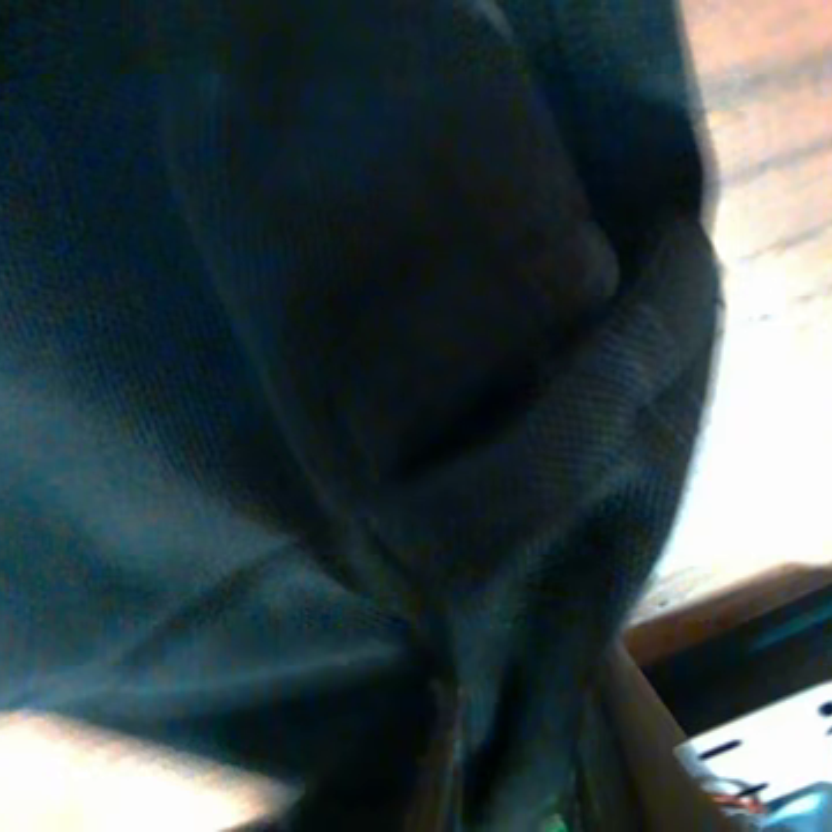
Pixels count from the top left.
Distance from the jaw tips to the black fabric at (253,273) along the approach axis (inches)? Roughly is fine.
2 inches.
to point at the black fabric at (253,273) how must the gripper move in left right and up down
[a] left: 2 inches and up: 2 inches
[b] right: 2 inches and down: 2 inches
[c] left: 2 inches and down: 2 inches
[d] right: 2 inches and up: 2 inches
a
